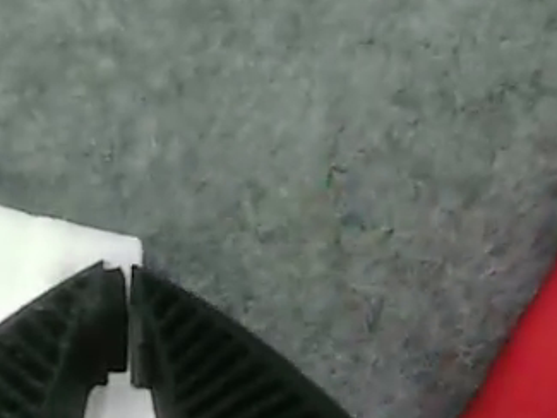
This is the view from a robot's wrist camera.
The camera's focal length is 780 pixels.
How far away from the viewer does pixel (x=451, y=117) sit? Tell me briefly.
Estimated at 0.146m.
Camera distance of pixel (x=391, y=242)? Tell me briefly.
Roughly 0.149m from the viewpoint.
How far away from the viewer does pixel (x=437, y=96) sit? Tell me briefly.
Pixel (x=437, y=96) sits about 0.144m away.
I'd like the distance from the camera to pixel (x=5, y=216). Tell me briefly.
The depth is 0.133m.
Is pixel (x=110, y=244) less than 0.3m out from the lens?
yep
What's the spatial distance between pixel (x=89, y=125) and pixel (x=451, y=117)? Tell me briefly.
Looks like 0.065m.
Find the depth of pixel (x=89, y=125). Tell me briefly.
I'd say 0.133m.
